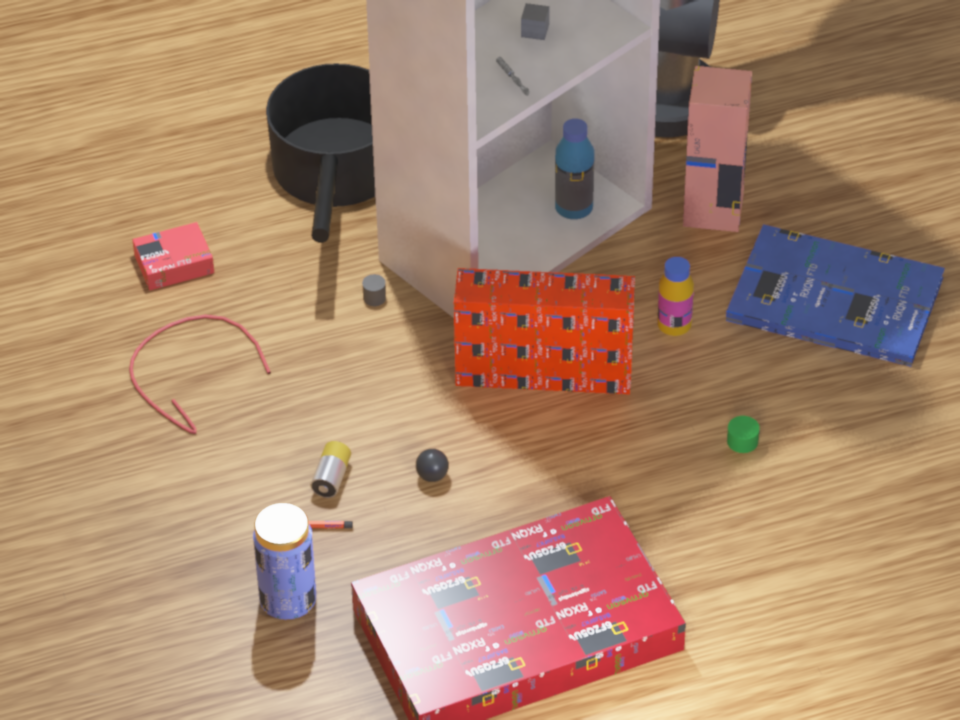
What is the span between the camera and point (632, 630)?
3506mm

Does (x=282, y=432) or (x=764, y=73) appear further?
(x=764, y=73)

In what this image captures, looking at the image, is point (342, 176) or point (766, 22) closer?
point (342, 176)

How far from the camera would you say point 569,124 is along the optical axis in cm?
392.1

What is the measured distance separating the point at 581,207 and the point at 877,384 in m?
0.447

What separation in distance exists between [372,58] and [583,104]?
0.380 metres

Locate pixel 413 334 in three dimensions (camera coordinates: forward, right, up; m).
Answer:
(3.886, -0.081, 0.031)

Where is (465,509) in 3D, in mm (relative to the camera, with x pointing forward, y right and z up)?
(3695, -17, -174)

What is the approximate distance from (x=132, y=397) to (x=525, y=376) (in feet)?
1.554

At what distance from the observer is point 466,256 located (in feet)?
12.467

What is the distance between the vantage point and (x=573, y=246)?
13.023ft

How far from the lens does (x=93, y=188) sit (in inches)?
160.15

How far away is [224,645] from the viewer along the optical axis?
140.25 inches

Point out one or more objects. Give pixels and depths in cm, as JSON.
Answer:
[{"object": "block", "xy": [535, 21], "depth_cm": 376.8}, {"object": "bottle", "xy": [675, 298], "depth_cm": 383.2}]

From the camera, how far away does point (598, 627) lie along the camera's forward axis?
3510 millimetres

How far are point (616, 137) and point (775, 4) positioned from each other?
0.439 meters

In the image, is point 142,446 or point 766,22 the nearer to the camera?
point 142,446

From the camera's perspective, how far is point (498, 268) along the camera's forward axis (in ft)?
12.941
